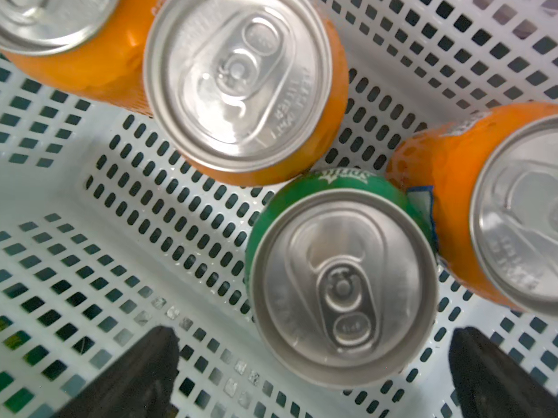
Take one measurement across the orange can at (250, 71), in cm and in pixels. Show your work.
True size ≈ 5.6 cm
Edges: (175, 145), (315, 8)
Size in pixels = √((315 - 175)² + (145 - 8)²) = 196 px
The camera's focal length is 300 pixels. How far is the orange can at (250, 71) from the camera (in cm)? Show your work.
Distance = focal length × true size / size in pixels = 300 × 5.6 / 196 = 8.6 cm
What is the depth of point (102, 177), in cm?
20.5
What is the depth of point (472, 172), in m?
0.09
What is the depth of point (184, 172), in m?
0.21
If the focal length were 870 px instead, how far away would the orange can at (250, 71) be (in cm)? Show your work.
Distance = focal length × true size / size in pixels = 870 × 5.6 / 196 = 24.9 cm
